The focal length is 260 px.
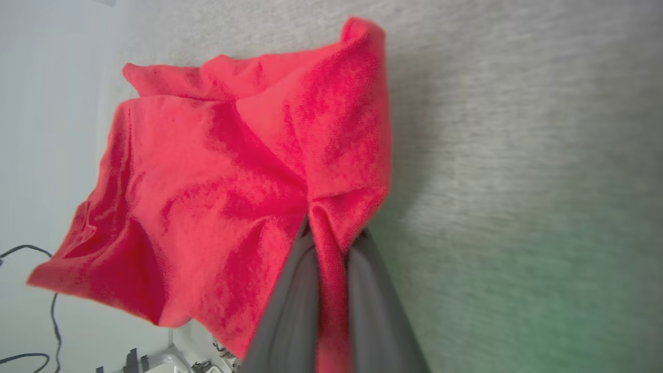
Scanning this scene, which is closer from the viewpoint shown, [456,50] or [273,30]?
[456,50]

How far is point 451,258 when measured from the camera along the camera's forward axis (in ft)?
0.289

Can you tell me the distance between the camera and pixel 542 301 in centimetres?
7.4

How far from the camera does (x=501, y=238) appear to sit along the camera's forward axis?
0.079 m

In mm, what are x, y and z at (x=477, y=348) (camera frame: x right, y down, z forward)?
(52, 59, 86)

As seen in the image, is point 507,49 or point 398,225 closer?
point 507,49

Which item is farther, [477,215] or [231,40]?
[231,40]

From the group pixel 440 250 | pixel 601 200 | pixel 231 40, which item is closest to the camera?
pixel 601 200

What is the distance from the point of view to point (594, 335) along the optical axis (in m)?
0.067

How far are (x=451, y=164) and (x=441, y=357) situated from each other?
74 millimetres

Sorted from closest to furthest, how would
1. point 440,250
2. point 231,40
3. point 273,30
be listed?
point 440,250 → point 273,30 → point 231,40

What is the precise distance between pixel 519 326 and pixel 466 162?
5.5cm

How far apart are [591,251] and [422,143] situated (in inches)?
2.22

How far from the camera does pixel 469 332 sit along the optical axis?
88mm

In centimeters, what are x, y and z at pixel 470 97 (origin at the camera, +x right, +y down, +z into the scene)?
(4.5, -2.7, 8.0)

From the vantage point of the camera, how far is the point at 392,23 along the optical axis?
0.307ft

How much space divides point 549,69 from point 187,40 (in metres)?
0.224

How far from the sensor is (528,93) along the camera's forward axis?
0.234 feet

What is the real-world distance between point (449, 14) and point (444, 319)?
107 mm

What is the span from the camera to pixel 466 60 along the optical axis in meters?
0.080

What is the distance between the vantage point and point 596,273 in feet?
0.216

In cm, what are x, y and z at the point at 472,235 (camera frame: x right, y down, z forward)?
(4.7, 1.8, 8.3)

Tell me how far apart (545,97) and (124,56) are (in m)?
0.418
